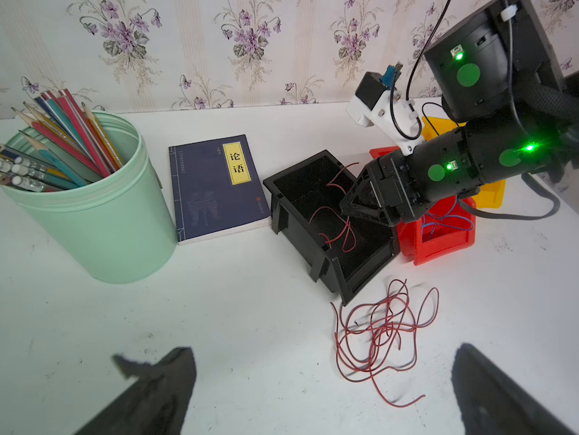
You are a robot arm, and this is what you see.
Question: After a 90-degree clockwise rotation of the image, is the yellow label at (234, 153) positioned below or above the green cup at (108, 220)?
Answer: Below

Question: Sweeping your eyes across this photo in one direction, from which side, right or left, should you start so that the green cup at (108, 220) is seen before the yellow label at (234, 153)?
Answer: Left

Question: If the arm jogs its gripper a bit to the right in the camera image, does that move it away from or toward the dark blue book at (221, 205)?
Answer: Away from

